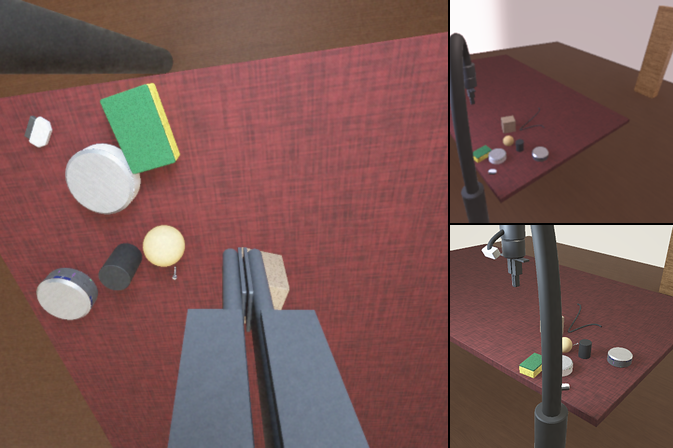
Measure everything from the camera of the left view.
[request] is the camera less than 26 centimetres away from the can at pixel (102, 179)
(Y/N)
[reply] N
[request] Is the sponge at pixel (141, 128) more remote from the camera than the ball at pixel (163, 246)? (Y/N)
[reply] N
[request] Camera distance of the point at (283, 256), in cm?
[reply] About 42.7 centimetres
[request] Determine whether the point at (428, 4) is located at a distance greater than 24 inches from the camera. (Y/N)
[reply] Y
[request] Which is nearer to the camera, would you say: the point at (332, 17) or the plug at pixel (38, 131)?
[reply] The plug at pixel (38, 131)
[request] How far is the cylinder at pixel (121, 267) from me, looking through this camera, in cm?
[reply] About 38.0 centimetres
